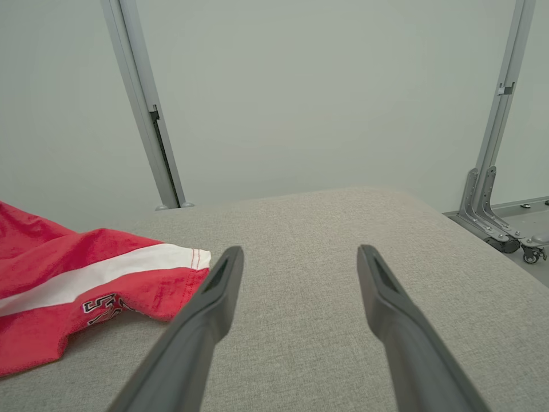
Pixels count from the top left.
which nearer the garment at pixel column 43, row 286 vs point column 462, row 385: point column 462, row 385
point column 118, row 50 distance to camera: 65.0 centimeters
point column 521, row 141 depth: 90.7 centimeters
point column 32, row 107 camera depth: 67.5 centimeters
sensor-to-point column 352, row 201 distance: 47.4 centimeters
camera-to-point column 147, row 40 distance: 65.1 centimeters
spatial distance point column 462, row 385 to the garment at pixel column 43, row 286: 32.4 centimeters
